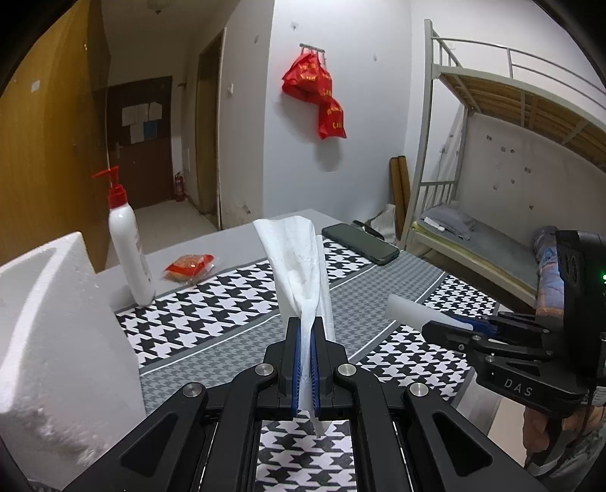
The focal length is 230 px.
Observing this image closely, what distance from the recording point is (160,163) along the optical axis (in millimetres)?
2824

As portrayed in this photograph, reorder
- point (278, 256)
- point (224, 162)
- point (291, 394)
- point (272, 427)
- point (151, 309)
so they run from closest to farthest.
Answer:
point (291, 394) → point (278, 256) → point (272, 427) → point (151, 309) → point (224, 162)

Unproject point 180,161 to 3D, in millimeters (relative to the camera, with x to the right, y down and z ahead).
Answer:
(-1935, -1589, 3007)

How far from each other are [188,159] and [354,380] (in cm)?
332.5

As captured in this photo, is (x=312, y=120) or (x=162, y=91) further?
(x=162, y=91)

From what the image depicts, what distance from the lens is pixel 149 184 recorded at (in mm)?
2849

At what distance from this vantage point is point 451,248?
117.2 centimetres

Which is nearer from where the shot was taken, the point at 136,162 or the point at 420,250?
the point at 420,250

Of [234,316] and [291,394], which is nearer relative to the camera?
[291,394]

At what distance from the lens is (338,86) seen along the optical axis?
1267 mm

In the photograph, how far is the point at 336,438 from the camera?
0.534 ft

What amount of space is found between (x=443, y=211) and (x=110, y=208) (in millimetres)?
1746

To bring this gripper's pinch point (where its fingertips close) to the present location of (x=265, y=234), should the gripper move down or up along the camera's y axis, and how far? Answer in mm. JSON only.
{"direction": "up", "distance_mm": 53}

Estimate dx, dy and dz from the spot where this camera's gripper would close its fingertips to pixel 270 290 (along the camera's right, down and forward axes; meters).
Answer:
(-0.050, 0.005, 0.208)

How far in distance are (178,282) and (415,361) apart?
14.13 inches

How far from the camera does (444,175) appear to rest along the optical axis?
5.970ft

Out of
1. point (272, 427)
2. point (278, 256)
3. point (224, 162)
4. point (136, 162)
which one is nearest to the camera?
point (278, 256)

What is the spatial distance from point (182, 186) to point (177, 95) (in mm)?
1484

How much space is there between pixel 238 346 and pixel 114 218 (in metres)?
0.224

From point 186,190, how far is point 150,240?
4.260ft

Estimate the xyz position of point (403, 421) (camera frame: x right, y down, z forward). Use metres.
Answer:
(0.033, 0.053, 0.060)

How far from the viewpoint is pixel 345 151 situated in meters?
1.594

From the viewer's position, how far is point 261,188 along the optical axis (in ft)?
4.472

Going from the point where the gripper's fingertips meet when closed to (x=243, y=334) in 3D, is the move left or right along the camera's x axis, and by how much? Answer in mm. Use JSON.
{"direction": "left", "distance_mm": 73}

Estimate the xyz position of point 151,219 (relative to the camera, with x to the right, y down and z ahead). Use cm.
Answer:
(-199.1, -57.0, 252.4)

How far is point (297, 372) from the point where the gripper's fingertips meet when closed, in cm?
5.0

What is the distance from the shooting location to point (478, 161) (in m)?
1.504
